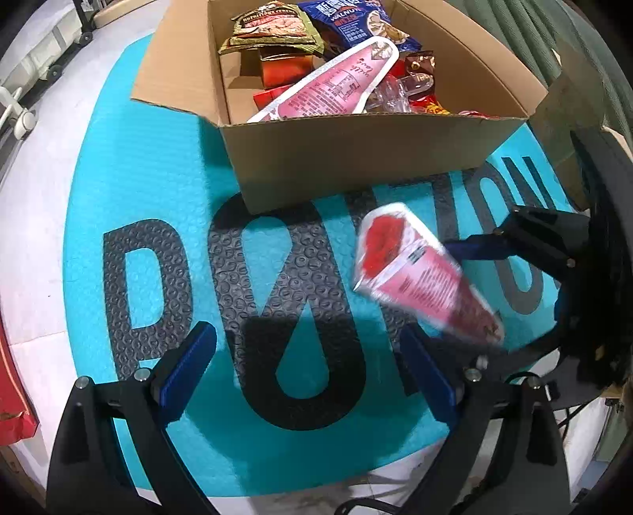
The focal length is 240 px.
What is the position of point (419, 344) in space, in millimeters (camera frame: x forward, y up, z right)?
(92, -38, 47)

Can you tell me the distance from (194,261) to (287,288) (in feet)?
0.21

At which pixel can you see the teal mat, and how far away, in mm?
(131, 178), 158 mm

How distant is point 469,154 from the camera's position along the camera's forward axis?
15.3 centimetres

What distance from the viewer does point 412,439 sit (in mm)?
130

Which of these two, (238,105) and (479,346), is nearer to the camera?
(479,346)

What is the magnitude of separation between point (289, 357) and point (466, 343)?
0.437 ft

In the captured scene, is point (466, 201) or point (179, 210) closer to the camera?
point (179, 210)

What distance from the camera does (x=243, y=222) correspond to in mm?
159

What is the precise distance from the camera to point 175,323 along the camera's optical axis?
13.8 cm

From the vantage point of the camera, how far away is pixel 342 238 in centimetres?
16.3

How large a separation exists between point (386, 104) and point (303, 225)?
0.12 metres

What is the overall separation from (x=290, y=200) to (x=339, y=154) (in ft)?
0.17

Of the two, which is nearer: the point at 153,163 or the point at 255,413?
the point at 255,413

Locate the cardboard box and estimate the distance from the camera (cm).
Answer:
(356,158), 12.2 cm

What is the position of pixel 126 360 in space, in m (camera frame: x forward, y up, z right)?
(0.126, -0.076, -0.133)

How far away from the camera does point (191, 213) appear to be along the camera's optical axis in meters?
0.16

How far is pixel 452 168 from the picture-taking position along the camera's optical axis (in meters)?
0.18

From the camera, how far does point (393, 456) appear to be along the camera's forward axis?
126 mm
